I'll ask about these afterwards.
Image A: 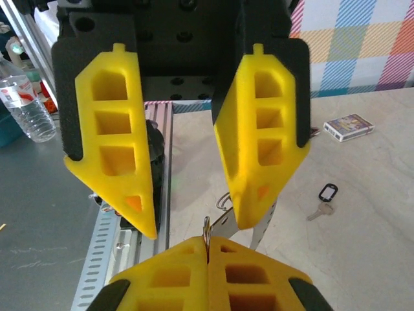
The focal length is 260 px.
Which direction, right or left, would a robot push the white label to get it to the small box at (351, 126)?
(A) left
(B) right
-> B
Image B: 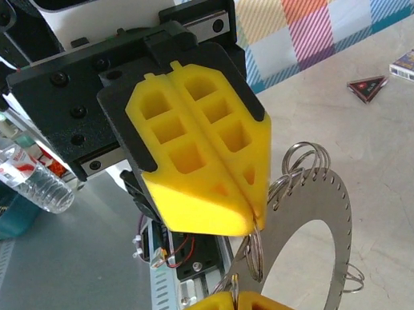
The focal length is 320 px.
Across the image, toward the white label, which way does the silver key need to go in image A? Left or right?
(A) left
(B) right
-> A
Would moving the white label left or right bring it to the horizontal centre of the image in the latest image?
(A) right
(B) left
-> A
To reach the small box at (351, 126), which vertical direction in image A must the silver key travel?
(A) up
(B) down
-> A
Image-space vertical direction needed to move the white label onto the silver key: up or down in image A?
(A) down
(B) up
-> A
